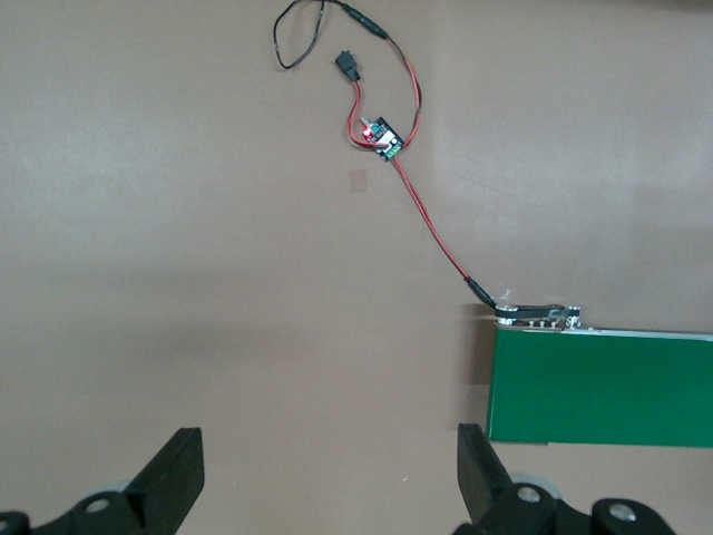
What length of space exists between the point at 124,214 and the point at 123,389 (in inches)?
9.75

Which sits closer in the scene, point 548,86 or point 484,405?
point 548,86

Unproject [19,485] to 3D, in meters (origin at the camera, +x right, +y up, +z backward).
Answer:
(-0.494, -0.309, -0.623)

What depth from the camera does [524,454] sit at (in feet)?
2.096

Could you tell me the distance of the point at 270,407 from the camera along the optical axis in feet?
2.032

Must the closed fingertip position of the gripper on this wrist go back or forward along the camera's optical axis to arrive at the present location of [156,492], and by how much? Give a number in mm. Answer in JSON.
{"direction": "back", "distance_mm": 49}

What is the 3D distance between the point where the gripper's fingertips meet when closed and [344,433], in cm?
49.4

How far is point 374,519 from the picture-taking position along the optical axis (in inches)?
25.48

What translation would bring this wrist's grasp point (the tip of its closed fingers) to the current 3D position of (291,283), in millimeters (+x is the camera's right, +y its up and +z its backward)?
(-84, 47, -433)

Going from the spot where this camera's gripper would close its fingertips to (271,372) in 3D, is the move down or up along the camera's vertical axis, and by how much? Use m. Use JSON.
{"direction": "down", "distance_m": 0.080}

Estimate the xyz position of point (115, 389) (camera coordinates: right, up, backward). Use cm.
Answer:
(-34.8, -16.7, -61.0)

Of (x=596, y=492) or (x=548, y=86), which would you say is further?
(x=596, y=492)

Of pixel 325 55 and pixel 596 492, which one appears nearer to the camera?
pixel 325 55

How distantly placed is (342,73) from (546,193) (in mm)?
318

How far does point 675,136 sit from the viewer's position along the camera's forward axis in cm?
58.3

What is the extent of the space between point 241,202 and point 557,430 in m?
0.515

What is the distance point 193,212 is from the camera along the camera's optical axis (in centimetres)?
58.1

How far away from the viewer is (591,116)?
0.576 m

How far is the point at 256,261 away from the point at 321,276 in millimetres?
91

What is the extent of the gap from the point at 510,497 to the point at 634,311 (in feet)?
2.040

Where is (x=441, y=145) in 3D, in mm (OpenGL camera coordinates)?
(109, 170, -577)

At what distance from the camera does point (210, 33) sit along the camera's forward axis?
21.68 inches

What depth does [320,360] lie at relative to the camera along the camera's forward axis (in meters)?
0.612

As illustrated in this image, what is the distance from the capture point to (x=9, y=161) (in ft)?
1.851

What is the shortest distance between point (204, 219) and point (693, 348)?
2.170ft
